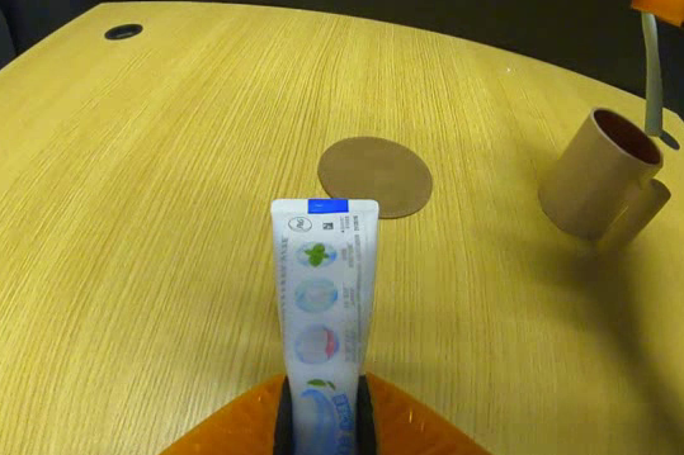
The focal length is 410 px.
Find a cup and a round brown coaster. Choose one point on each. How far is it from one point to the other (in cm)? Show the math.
Cup: at (602, 195), depth: about 26.7 cm
Round brown coaster: at (369, 167), depth: about 32.4 cm
Offset in the image plane: about 18.3 cm
Depth offset = 32.4 - 26.7 = 5.7 cm
Distance = sqrt(offset in the image plane^2 + depth offset^2) = sqrt(18.3^2 + 5.7^2) = 19.2 cm
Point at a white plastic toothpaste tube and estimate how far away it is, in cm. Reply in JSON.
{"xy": [325, 231], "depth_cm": 13.2}
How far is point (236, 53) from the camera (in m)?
0.430
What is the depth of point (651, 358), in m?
0.233
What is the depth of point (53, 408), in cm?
16.7
